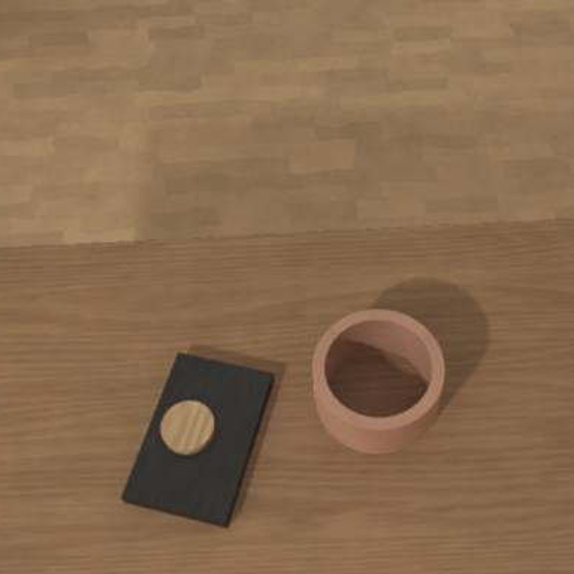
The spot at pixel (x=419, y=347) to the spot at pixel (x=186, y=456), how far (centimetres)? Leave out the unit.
18.4
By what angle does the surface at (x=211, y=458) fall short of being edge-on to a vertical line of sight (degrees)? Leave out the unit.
90
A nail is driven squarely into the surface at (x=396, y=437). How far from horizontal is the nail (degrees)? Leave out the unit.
0
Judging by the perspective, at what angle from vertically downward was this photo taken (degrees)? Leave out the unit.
32
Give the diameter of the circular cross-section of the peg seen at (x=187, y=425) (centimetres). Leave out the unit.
3.8
